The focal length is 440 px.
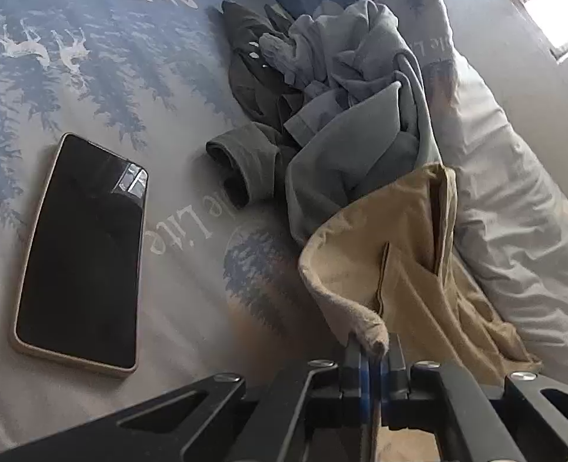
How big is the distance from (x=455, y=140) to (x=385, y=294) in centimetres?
50.9

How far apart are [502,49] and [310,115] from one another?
108.4cm

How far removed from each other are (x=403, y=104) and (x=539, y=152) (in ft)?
3.635

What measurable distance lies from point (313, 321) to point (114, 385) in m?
0.196

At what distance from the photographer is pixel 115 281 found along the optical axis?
256 mm

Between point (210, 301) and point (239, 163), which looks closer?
point (210, 301)

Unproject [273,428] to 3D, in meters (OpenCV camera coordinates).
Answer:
(-0.003, 0.035, 0.073)

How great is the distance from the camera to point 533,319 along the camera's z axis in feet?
2.507

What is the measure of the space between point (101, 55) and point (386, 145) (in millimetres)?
301

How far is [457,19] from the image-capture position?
124.2 centimetres

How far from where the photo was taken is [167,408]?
0.274 ft

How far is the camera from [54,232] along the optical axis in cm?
24.1

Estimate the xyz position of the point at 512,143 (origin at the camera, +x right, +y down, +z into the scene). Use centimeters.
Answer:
(53.7, -21.3, 93.2)

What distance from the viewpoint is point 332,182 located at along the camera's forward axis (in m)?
0.456

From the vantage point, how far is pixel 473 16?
1.218m

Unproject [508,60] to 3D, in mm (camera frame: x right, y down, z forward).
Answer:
(709, -570, 1224)

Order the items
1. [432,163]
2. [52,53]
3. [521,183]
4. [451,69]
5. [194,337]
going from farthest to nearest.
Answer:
[521,183] → [451,69] → [432,163] → [52,53] → [194,337]

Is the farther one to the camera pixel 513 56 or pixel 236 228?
pixel 513 56

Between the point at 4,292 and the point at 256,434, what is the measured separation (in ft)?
0.665

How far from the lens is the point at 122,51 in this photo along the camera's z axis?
40.1 cm

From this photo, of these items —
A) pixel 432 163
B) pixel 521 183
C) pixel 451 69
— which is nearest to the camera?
pixel 432 163

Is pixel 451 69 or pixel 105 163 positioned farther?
pixel 451 69

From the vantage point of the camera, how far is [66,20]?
354 mm
